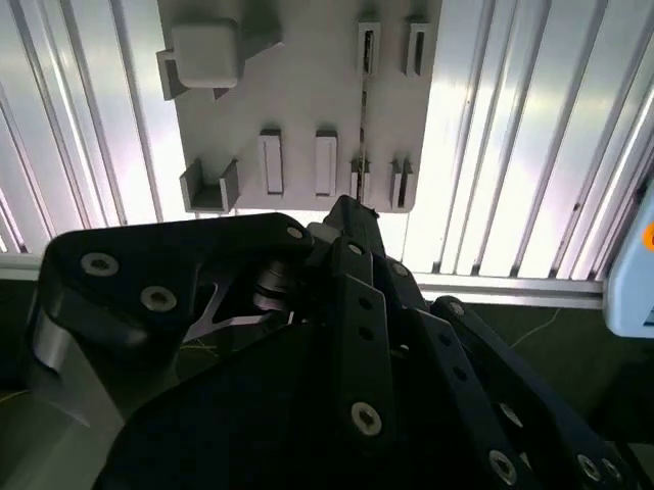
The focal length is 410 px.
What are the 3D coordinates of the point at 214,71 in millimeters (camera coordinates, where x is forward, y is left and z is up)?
(188, 52, 79)

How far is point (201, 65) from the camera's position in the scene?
0.613 feet

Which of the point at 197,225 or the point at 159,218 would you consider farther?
the point at 159,218

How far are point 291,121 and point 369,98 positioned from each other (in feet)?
0.217

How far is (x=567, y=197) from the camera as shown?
0.366m

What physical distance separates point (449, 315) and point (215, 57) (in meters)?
0.153

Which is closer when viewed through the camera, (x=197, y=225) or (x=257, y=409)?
(x=257, y=409)

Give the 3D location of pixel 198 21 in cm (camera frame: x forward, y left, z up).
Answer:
(18.0, 5.7, 9.9)

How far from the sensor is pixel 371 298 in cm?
10.0

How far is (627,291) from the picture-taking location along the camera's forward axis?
377 mm

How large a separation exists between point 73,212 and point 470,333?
0.415m

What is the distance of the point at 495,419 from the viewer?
7.7cm

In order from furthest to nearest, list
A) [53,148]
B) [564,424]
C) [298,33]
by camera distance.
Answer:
[53,148], [298,33], [564,424]

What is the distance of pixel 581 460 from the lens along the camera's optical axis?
0.264ft

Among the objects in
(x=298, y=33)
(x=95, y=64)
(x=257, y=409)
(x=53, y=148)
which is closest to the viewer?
(x=257, y=409)

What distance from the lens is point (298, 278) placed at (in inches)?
4.49

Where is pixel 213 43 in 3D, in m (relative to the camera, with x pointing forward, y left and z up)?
(0.182, 0.051, 0.090)

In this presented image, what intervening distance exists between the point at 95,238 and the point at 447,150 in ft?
1.046

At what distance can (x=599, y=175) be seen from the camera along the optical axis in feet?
1.158

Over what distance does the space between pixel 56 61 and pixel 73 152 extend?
3.06 inches

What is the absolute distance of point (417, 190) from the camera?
1.214 feet

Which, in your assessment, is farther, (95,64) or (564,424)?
(95,64)

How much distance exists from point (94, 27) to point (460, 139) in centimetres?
30.7
